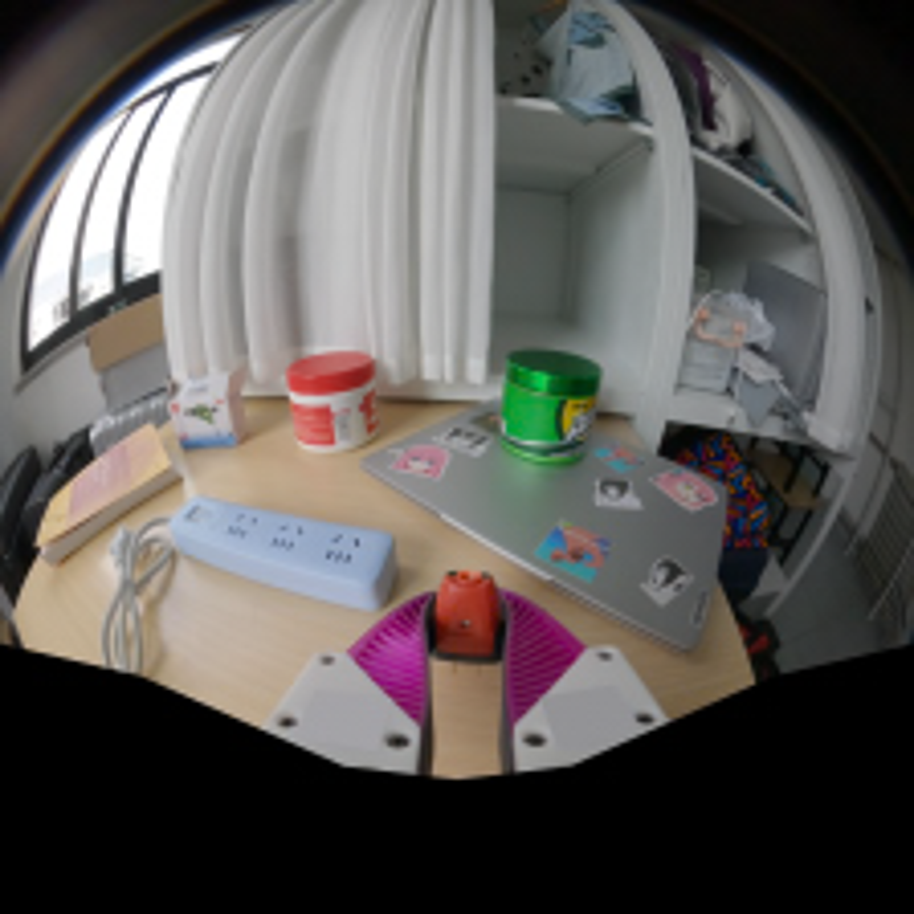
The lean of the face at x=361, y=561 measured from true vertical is 86 deg.
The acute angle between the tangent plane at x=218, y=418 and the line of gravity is 4 deg.
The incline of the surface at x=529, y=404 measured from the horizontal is 87 deg.
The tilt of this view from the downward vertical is 59 deg.
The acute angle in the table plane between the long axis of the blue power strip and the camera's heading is 83 deg.
